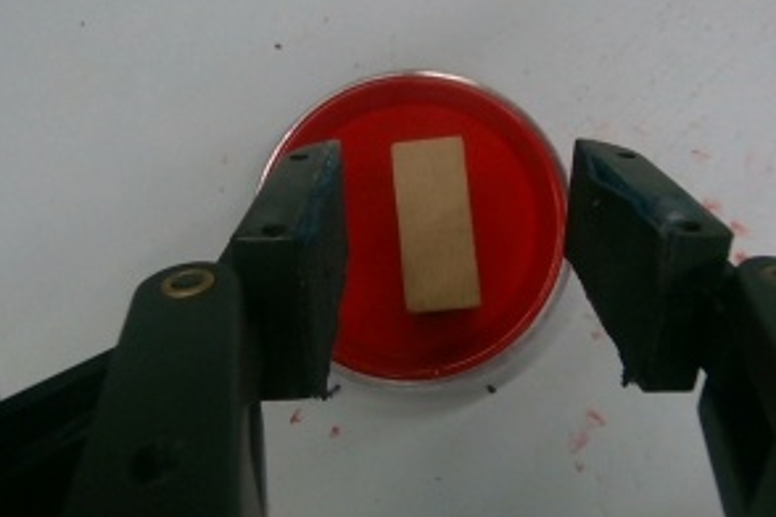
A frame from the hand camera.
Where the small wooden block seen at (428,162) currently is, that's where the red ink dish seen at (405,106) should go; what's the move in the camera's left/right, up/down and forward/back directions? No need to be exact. Right 1 cm, down 2 cm, back 3 cm
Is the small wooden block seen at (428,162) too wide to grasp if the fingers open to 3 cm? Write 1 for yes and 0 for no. 0
